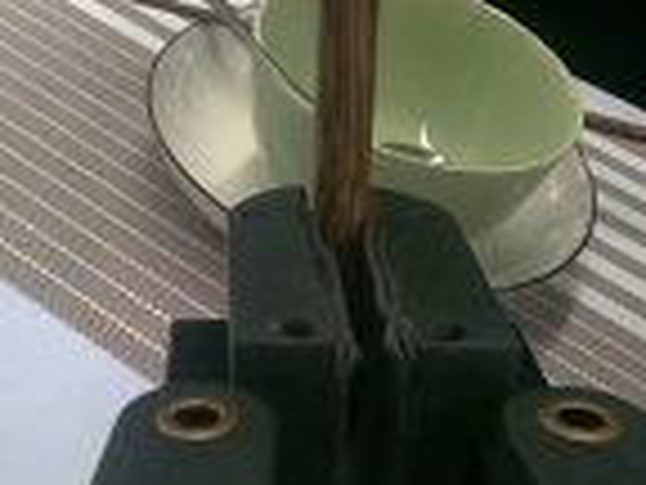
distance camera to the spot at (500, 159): 14.9 inches
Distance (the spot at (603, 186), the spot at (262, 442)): 16.1 inches
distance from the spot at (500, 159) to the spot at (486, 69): 1.5 inches
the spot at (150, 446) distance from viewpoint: 2.9 inches
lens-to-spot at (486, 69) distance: 15.4 inches
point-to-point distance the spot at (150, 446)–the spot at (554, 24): 52.5 inches
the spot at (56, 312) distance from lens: 12.3 inches
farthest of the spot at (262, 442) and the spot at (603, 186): The spot at (603, 186)
